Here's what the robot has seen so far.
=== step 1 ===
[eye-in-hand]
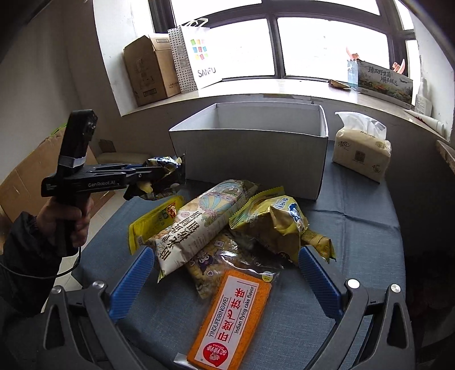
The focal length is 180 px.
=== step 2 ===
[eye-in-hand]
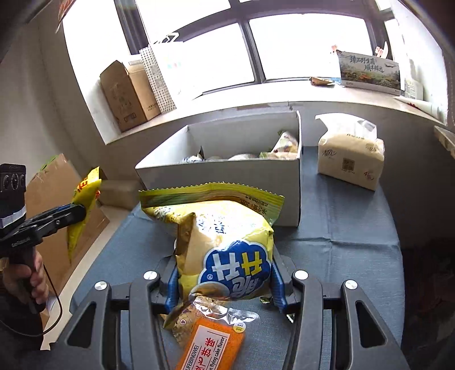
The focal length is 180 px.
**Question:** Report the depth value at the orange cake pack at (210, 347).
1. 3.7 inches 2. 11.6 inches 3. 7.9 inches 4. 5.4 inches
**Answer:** 4

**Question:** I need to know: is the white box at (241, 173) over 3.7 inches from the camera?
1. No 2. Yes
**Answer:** 2

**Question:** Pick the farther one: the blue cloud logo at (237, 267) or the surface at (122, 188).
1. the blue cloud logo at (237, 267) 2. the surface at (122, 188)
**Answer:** 2

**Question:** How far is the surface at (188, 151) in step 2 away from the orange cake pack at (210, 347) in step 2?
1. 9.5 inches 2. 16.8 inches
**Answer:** 2

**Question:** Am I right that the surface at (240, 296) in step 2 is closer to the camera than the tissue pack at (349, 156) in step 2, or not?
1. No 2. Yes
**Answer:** 2

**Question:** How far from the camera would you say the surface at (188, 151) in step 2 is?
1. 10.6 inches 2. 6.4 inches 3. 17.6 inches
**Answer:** 3

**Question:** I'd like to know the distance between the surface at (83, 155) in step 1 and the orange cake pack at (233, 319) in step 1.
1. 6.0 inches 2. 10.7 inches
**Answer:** 2

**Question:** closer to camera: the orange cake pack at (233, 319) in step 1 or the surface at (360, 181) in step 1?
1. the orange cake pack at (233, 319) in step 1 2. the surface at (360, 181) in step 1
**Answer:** 1

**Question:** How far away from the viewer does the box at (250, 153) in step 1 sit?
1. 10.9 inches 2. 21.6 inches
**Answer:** 1

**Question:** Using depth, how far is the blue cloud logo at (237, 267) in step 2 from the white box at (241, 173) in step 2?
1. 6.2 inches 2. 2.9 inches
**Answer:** 1

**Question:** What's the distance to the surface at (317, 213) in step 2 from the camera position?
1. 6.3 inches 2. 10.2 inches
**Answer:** 2

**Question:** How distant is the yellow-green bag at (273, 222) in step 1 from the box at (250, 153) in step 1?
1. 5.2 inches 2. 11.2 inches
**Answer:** 1

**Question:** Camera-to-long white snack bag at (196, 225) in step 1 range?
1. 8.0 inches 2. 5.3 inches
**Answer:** 1

